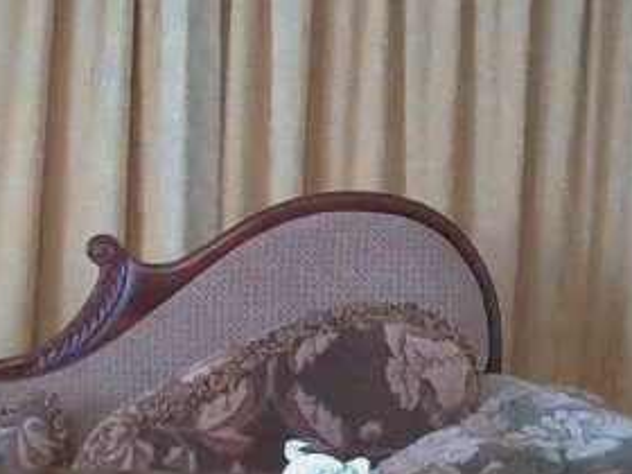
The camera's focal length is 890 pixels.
Work out how far the spot at [463, 154] is from the spot at [443, 341].
a. 15.0 feet
b. 8.9 feet
c. 3.1 feet
d. 5.3 feet
-> c
Work out how far the spot at [411, 113] is from the spot at [179, 375].
a. 5.6 feet
b. 1.6 feet
c. 3.7 feet
d. 2.4 feet
-> c
Work out how far the spot at [226, 48] is from the spot at [344, 314].
a. 3.4 feet
b. 1.7 feet
c. 6.8 feet
-> a
The spot at [463, 154] is further than the spot at [344, 314] by how much?
a. 2.8 feet
b. 1.8 feet
c. 1.2 feet
-> a
Could you figure out which of the spot at [411, 113] and the spot at [179, 375] is farther away?
a. the spot at [179, 375]
b. the spot at [411, 113]
-> b
Estimate the camera's range to the spot at [443, 341].
a. 7.8 feet
b. 3.3 feet
c. 5.1 feet
-> c
Estimate how far from the lens the spot at [574, 463] is.
a. 6.9 feet
b. 2.1 feet
c. 12.5 feet
d. 3.8 feet
-> d
What's the z-distance of the spot at [226, 48] from the camera?
a. 11.9 feet
b. 7.6 feet
-> b
